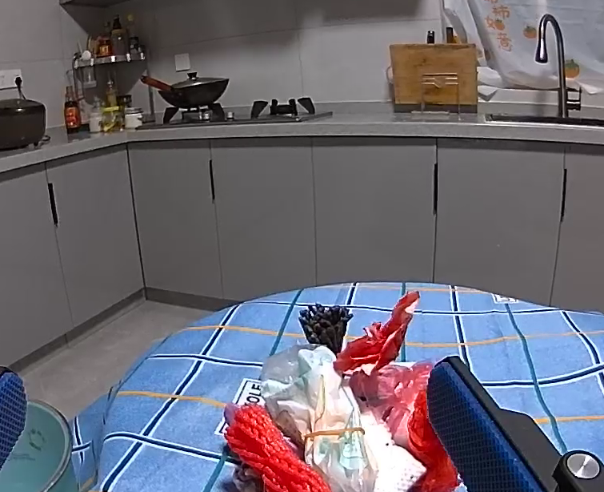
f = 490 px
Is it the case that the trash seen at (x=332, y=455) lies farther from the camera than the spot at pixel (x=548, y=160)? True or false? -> False.
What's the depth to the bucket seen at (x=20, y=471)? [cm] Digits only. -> 51.2
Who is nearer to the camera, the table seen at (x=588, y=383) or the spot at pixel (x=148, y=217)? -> table seen at (x=588, y=383)
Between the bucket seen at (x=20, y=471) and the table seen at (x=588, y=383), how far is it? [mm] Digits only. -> 690
